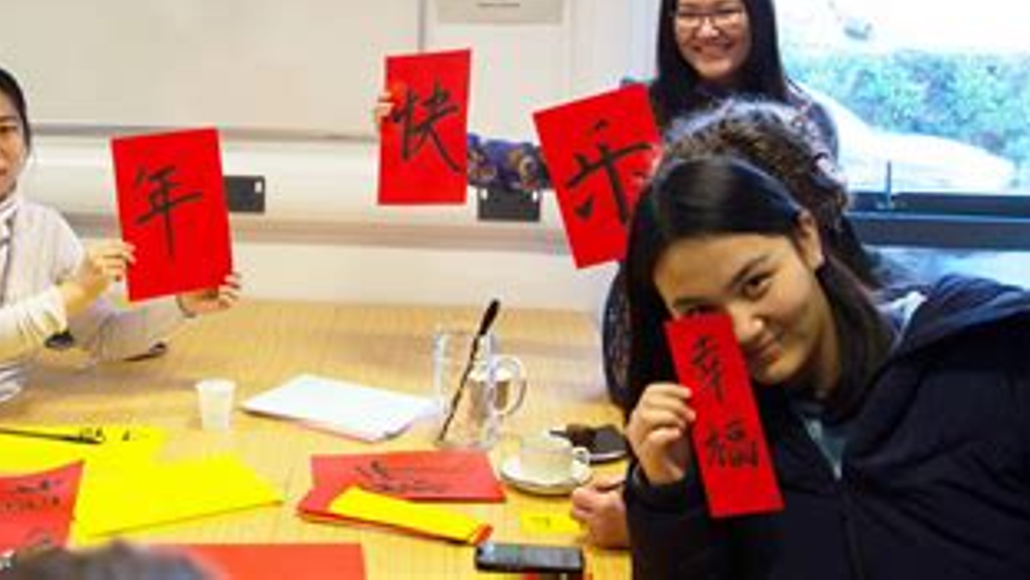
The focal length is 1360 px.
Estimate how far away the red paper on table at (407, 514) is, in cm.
165.0
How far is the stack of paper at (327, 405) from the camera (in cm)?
212.9
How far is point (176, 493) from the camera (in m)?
1.73
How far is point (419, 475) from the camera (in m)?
1.81
